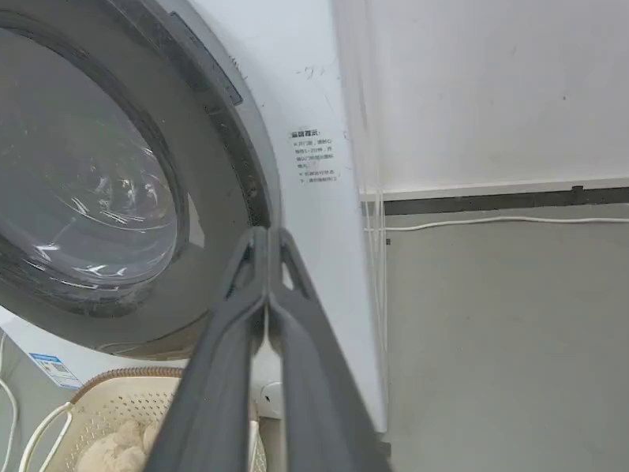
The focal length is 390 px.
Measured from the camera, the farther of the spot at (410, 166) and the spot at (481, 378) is the spot at (410, 166).
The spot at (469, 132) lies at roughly 80.9 centimeters from the camera.
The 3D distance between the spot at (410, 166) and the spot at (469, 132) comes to 13.0 centimeters.
